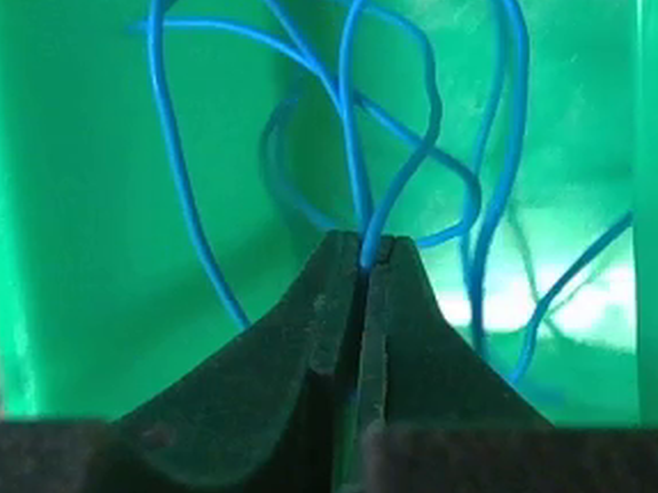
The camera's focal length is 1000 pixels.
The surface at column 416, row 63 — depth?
20.4 centimeters from the camera.

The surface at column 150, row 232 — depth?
19.2 centimeters from the camera.

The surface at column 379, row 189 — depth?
21.7 centimeters from the camera.

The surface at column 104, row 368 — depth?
18.7 centimeters from the camera.

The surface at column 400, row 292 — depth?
11.6 centimeters from the camera.

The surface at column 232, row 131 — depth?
20.9 centimeters from the camera.

